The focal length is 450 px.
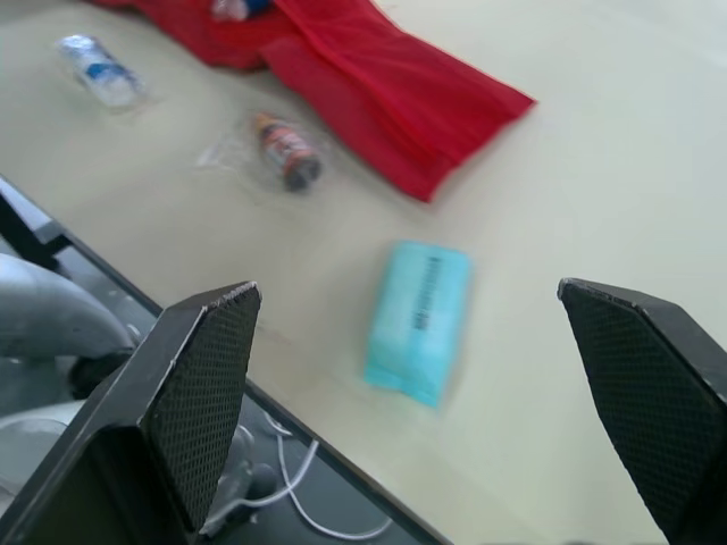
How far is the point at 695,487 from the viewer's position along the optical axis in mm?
61

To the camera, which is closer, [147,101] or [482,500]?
[482,500]

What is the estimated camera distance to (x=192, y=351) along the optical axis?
0.067 meters

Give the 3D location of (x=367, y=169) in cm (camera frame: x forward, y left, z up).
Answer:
(31.0, -0.1, 7.3)

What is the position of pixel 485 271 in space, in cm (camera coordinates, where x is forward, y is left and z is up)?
(27.1, -7.3, 0.1)

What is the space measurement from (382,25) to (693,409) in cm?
42.1

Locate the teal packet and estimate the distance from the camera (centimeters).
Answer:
(418, 319), 22.4 centimeters

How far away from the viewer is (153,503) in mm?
61

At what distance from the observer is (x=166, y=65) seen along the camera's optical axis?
0.350 m

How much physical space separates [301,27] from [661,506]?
1.302 feet

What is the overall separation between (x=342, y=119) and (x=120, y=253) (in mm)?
179

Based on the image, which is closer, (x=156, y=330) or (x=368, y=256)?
(x=156, y=330)

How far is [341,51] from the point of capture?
1.206 ft

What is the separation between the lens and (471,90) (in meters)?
0.363

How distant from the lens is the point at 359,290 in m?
0.254

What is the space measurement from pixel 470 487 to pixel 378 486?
1.66 inches

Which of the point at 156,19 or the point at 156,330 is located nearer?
the point at 156,330

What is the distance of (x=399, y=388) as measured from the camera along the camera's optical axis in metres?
0.222
